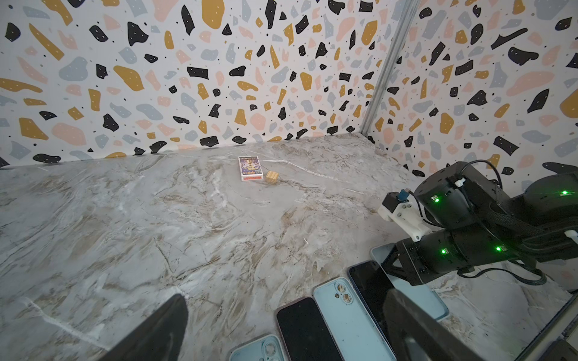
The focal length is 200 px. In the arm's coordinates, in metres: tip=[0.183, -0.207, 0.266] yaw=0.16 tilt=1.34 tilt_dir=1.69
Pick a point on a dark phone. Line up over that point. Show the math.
Dark phone: at (308, 339)
Where the gripper would land: below the picture
Offset right in the picture ~ 0.079 m
Offset up in the picture ~ 0.060 m
Picture right, in the arm's axes = (cos(yaw), sin(yaw)) = (cos(0.16), sin(0.16)) = (0.987, 0.159)
Picture up, in the arm's axes = (-sin(yaw), cos(yaw)) = (-0.159, 0.987)
Move = offset right * picture right + offset up * picture up = 0.079 * (0.987, 0.159) + 0.060 * (-0.159, 0.987) = (0.068, 0.072) m
New position = tip + move = (0.183, -0.207) + (0.068, 0.072) = (0.251, -0.135) m
Distance to move = sqrt(0.068**2 + 0.072**2) = 0.099 m
Lined up before the move (within 0.02 m)? 0.099 >= 0.02, so no
